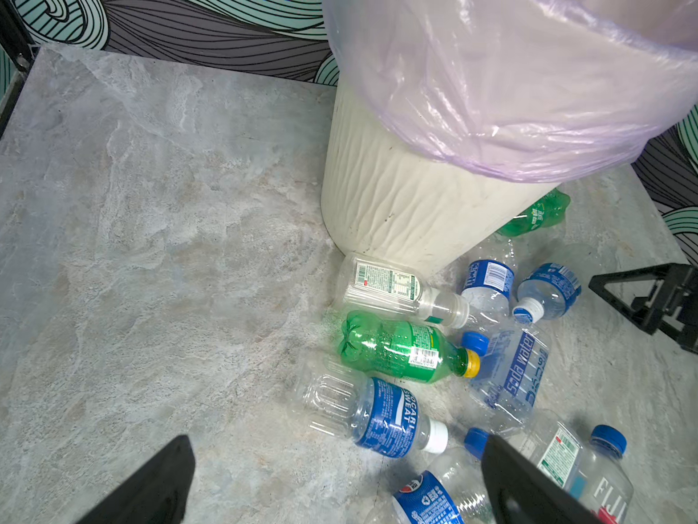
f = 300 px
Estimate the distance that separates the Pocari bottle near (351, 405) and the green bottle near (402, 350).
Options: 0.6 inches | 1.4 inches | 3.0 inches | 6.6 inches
3.0 inches
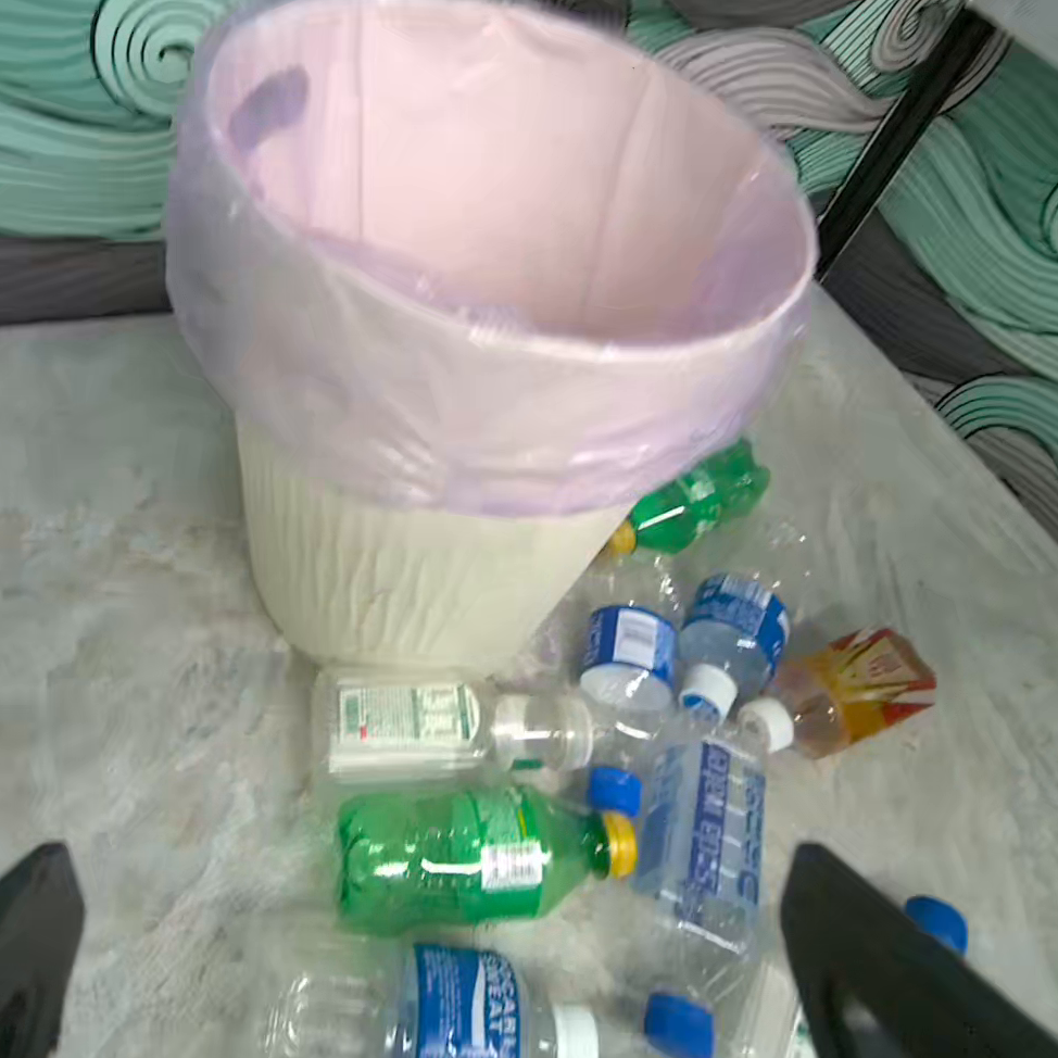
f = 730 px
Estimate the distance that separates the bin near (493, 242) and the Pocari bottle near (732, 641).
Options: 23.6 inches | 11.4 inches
11.4 inches
